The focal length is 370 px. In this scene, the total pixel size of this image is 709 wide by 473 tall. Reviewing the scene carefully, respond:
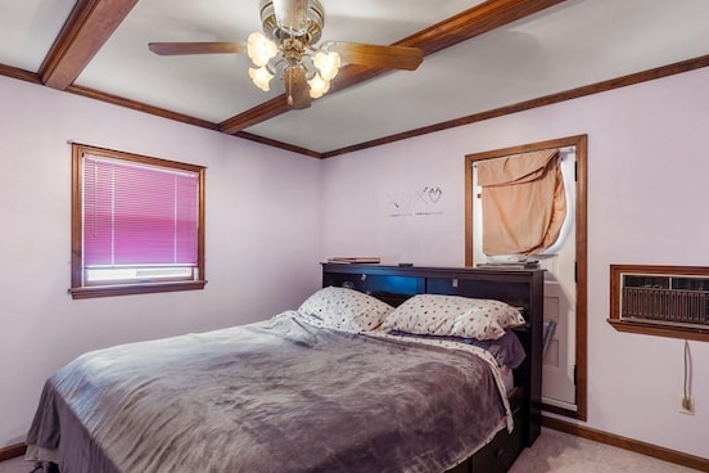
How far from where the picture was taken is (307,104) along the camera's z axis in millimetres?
1894

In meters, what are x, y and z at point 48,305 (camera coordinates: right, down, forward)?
(-2.09, 0.47, 2.57)

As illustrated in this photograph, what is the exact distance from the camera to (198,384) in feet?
5.22

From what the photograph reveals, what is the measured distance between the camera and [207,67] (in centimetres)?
242

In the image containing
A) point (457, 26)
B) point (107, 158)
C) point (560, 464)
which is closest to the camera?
point (457, 26)

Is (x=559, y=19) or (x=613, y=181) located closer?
(x=559, y=19)

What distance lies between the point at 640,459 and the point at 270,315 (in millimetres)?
3186

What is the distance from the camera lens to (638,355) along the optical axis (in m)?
2.38

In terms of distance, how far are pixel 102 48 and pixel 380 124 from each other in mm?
2092

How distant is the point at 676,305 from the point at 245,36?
3.01 m

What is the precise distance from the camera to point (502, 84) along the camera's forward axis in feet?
8.48

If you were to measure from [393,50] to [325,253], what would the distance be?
3014 mm

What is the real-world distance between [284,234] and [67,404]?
2.46 meters

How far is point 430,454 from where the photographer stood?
56.7 inches

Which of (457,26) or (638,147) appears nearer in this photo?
(457,26)

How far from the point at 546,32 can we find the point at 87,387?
292cm

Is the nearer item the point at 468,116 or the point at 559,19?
the point at 559,19

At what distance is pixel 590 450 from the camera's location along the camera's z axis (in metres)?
2.39

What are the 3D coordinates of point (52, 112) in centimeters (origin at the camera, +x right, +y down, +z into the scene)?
(-207, -85, 263)

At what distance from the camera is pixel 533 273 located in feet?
8.10

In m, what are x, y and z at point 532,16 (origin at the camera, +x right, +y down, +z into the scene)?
(0.88, -1.09, 1.85)

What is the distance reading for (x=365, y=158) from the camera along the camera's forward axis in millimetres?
4043

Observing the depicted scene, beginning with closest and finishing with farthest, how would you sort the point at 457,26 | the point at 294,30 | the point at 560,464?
the point at 294,30
the point at 457,26
the point at 560,464
